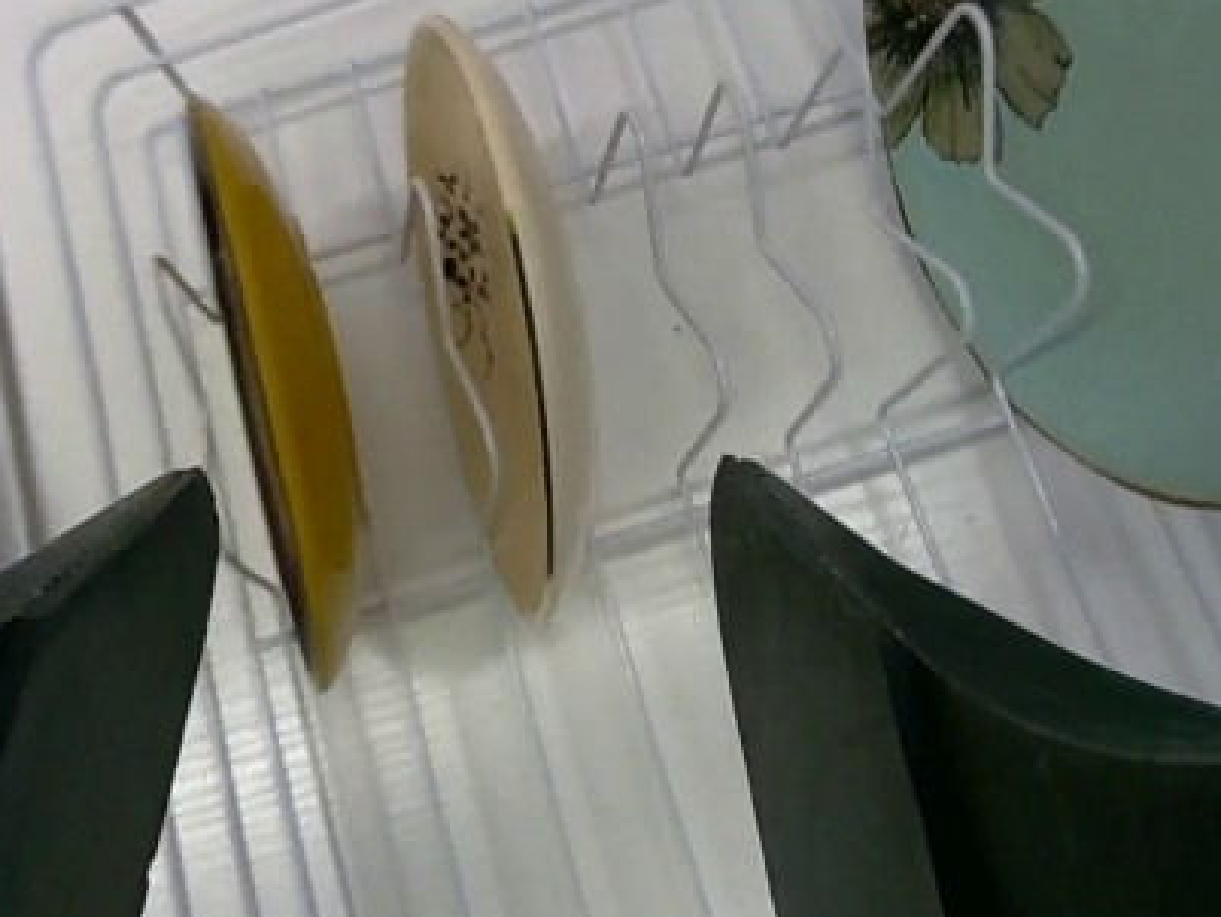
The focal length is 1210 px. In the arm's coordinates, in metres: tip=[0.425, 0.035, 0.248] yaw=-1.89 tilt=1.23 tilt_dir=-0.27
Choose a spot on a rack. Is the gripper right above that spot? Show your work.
Rack: at (487, 848)
Where the gripper would land: (609, 657)
Error right in the image ≈ -0.037 m
Error up in the image ≈ -0.052 m
Image right, in the arm's axes = (cos(yaw), sin(yaw)) = (cos(-1.89), sin(-1.89)) = (-0.314, -0.949)
Image up, in the arm's axes = (-sin(yaw), cos(yaw)) = (0.949, -0.314)
Move = error right × image right + error up × image up = -0.037 × (-0.314, -0.949) + (-0.052) × (0.949, -0.314) = (-0.038, 0.051) m
New position = tip + move = (0.425, 0.035) + (-0.038, 0.051) = (0.387, 0.086) m
Length of the move = √((-0.038)² + 0.051²) = 0.064 m
Lined up (within 0.02 m)? 0.064 ≥ 0.02, so no
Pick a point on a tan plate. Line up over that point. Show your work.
Tan plate: at (265, 286)
Where the gripper would land: (609, 657)
Error right in the image ≈ -0.057 m
Error up in the image ≈ 0.063 m
Image right, in the arm's axes = (cos(yaw), sin(yaw)) = (cos(-1.89), sin(-1.89)) = (-0.314, -0.949)
Image up, in the arm's axes = (-sin(yaw), cos(yaw)) = (0.949, -0.314)
Move = error right × image right + error up × image up = -0.057 × (-0.314, -0.949) + 0.063 × (0.949, -0.314) = (0.078, 0.034) m
New position = tip + move = (0.425, 0.035) + (0.078, 0.034) = (0.503, 0.069) m
Length of the move = √(0.078² + 0.034²) = 0.085 m
Lined up to begin with (within 0.02 m)? 0.085 ≥ 0.02, so no
